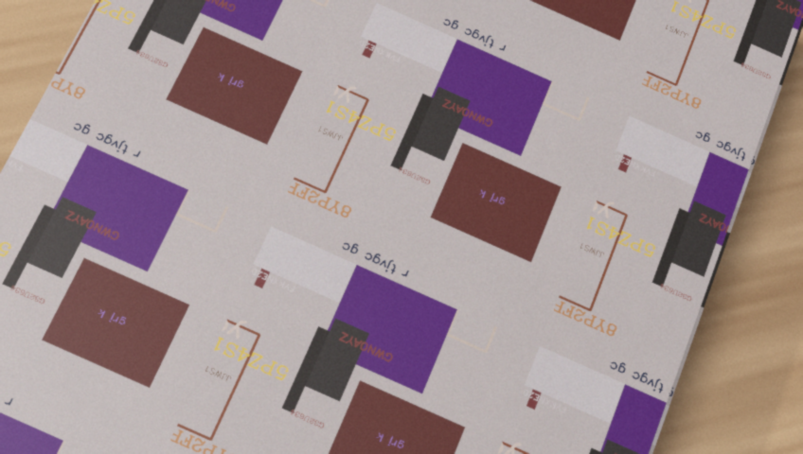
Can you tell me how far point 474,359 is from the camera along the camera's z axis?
1.641ft

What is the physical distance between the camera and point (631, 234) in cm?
52.2

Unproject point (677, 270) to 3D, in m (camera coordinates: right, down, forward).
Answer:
(0.064, 0.010, 0.521)

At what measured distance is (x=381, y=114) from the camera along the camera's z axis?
52.2cm

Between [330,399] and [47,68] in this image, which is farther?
[47,68]

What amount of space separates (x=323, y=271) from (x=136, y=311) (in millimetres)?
43

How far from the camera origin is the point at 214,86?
1.694 feet

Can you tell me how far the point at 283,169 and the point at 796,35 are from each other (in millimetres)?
138

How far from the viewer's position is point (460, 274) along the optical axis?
1.668 feet

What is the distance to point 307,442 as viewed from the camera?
48.4cm

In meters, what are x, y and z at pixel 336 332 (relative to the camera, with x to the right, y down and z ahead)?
(-0.014, 0.023, 0.496)

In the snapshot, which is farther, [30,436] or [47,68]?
[47,68]

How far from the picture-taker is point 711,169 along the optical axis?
1.753 feet

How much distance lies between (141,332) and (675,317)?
122 millimetres

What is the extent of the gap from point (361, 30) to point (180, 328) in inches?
3.51

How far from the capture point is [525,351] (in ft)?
1.652

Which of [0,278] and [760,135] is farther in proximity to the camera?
[760,135]

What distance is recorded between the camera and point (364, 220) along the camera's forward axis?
509 millimetres

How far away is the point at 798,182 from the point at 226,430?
169 millimetres

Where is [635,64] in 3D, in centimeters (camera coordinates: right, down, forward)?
(5.7, -3.9, 54.3)

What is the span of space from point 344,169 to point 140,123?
0.047m
